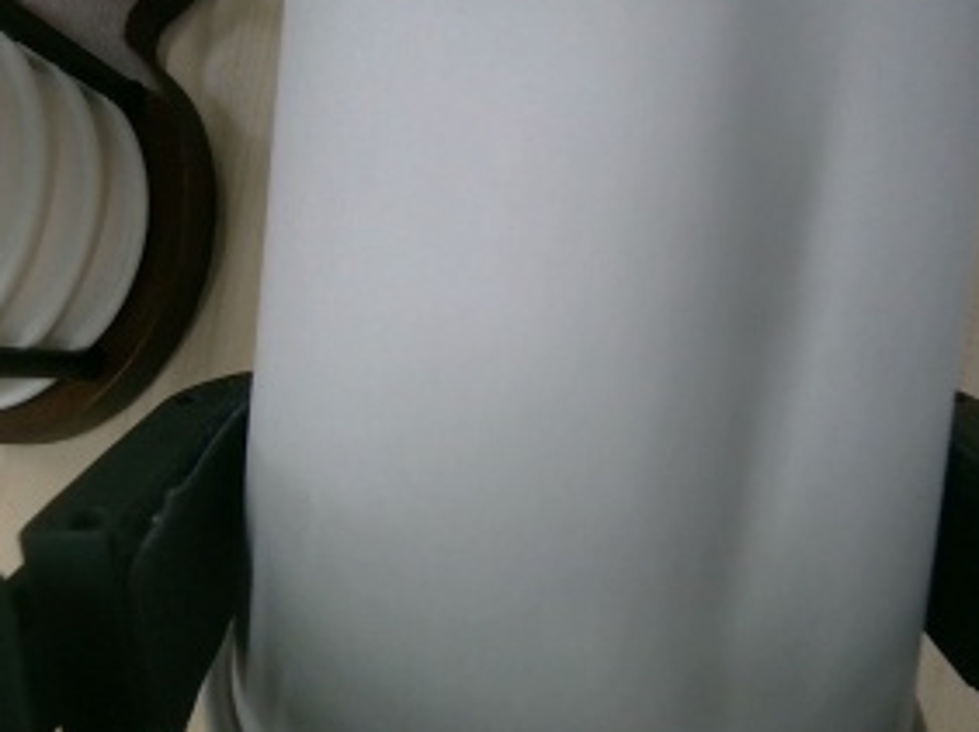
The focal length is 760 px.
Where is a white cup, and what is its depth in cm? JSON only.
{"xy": [602, 366], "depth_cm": 4.9}
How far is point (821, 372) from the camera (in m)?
0.050
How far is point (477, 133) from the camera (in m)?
0.050
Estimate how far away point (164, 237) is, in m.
0.171
